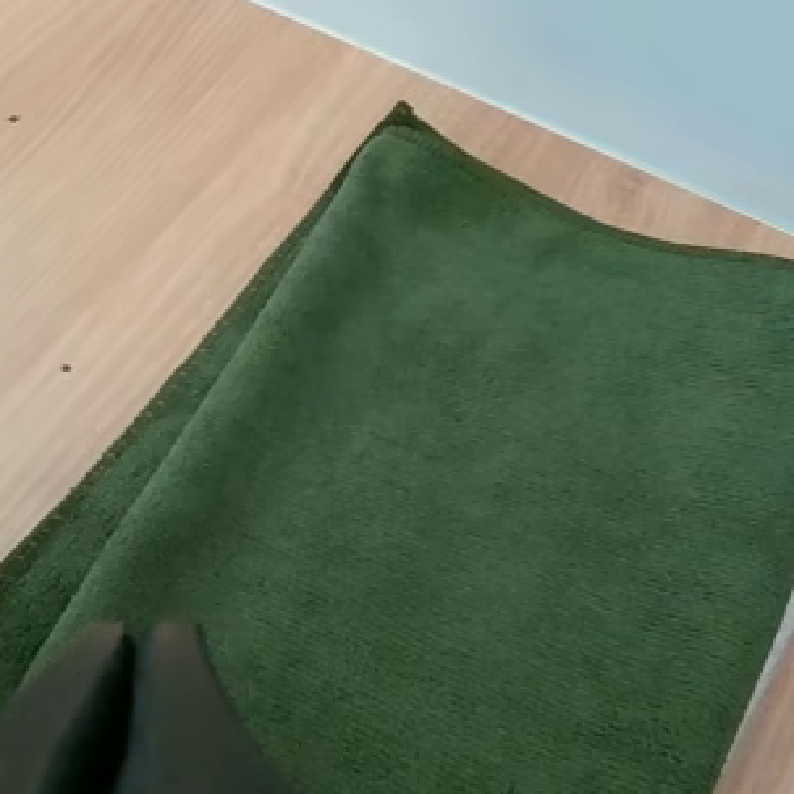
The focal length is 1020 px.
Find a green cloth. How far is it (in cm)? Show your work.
Pixel: (478, 486)
Opposite edges: (136, 420), (759, 669)
Size in the image = √((759 − 136)² + (669 − 420)²) = 671 px
Physical size ≈ 20.3 cm
Depth = focal length × physical size / size in the image = 1020 × 20.3 / 671 = 30.9 cm
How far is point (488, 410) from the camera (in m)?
0.329
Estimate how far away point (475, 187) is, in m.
0.382
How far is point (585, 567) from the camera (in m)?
0.300
